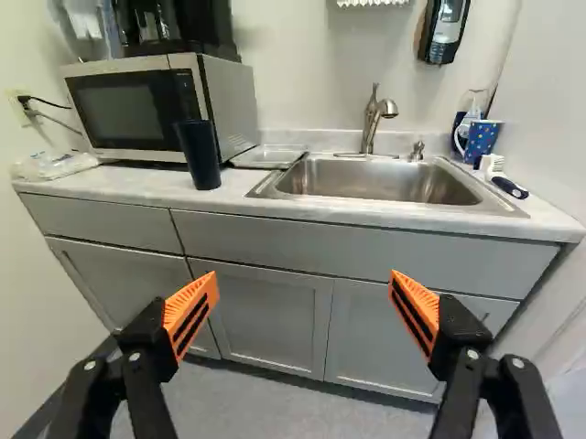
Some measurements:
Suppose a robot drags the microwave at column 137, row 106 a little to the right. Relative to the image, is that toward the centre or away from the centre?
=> toward the centre
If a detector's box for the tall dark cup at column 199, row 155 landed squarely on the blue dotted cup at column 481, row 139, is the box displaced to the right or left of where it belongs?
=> right
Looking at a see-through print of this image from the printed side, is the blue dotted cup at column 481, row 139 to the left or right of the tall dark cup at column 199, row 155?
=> right
